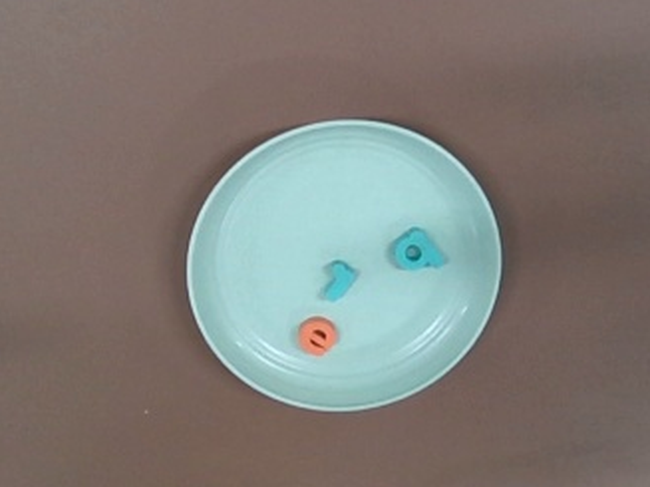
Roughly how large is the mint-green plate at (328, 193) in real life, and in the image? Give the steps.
Real size: about 19.7 cm
Edge pixels: (187, 266), (499, 266)
Apparent size = 499 - 187 = 312 px
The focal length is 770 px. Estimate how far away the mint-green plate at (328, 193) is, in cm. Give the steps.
Distance = focal length * real size / apparent size = 770 * 19.7 / 312 = 48.6 cm
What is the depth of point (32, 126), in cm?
45.6
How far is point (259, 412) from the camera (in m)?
0.546
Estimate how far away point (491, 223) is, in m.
0.480
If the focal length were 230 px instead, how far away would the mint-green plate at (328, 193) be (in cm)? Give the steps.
Distance = focal length * real size / apparent size = 230 * 19.7 / 312 = 14.5 cm
